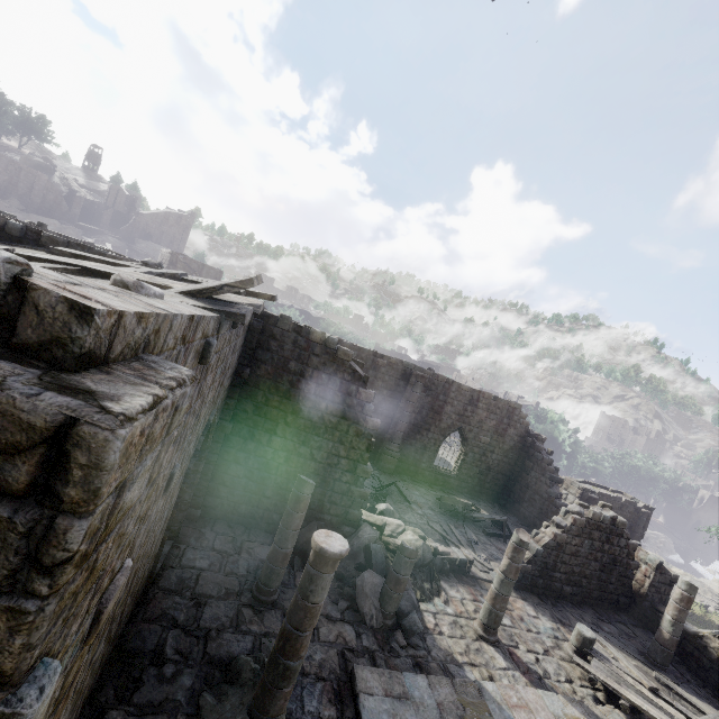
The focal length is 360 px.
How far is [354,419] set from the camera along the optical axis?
12.2 meters

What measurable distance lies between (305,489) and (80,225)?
76.0 meters

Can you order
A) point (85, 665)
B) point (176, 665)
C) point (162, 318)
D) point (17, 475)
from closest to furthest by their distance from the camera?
point (17, 475) < point (162, 318) < point (85, 665) < point (176, 665)

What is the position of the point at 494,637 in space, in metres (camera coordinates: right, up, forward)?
(4.08, -8.37, 10.83)

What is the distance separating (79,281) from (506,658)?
1355 centimetres

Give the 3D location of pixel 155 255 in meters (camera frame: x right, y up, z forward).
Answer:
(-40.66, 20.72, 71.69)

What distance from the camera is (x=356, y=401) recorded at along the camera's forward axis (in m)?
12.1

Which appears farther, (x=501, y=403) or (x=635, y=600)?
(x=501, y=403)

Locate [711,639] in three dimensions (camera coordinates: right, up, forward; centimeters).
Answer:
(1287, -1024, 1313)

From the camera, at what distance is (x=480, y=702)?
822 centimetres

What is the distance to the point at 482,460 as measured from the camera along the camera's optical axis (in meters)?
24.3

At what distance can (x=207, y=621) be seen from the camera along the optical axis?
26.8 feet

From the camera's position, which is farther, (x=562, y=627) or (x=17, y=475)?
(x=562, y=627)

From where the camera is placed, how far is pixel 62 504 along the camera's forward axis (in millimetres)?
1350

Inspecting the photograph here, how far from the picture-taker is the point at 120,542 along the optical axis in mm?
2178

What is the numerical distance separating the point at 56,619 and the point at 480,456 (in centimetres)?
2519

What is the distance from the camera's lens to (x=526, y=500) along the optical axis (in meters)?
23.2

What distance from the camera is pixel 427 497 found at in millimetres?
20938

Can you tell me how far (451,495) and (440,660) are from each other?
1374 cm

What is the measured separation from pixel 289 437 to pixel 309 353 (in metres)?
2.86

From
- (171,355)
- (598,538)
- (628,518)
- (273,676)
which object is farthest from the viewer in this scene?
(628,518)

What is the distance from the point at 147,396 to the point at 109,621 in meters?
5.73

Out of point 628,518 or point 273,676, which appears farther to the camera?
point 628,518
